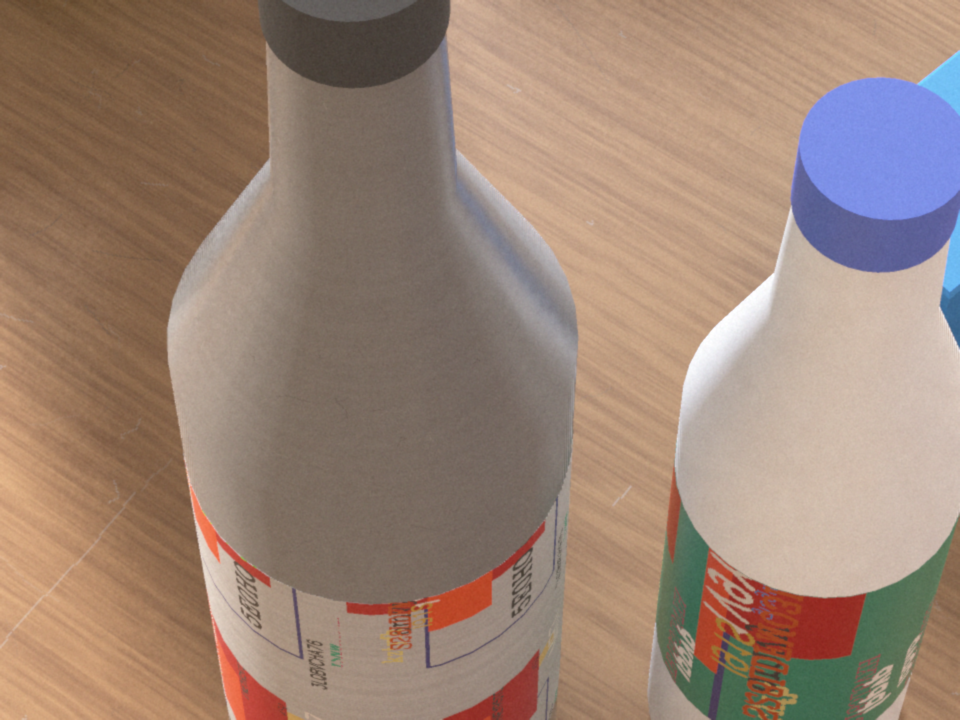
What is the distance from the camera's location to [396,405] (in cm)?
52.6

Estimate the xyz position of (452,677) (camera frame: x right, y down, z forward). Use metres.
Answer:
(-0.006, 0.064, 0.607)

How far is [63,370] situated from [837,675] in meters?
0.231

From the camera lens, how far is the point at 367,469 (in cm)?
53.4

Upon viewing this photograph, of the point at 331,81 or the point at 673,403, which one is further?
the point at 673,403

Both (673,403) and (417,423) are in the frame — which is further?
(673,403)

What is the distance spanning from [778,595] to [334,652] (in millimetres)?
92

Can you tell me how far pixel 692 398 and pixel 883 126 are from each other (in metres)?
0.092

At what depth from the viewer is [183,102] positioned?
32.02 inches

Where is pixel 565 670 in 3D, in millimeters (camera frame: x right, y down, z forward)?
(21, 75, 729)

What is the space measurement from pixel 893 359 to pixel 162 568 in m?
0.244

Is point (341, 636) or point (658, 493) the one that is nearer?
point (341, 636)

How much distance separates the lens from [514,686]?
24.84 inches

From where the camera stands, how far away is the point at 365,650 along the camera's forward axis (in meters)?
0.589

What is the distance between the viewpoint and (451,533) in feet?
1.814

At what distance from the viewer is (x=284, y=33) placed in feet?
1.516

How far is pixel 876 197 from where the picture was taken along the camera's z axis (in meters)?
0.521
